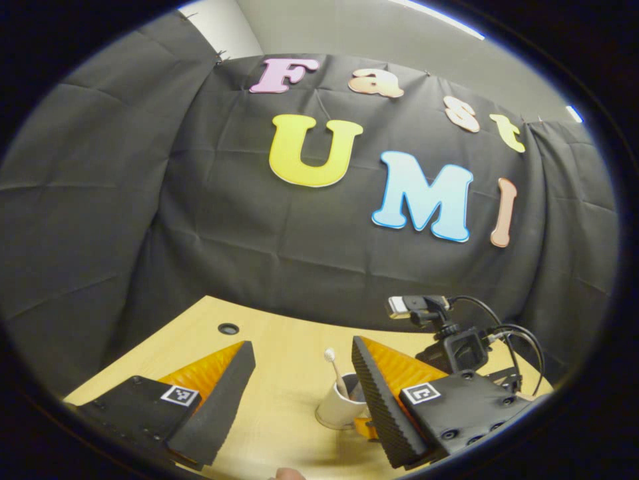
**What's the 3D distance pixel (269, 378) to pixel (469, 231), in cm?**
91.1

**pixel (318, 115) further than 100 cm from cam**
no

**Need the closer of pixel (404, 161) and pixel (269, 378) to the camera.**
pixel (269, 378)

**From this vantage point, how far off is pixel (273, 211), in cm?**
78.4

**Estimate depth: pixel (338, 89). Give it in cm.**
74.2

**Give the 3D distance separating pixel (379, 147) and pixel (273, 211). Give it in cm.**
51.5

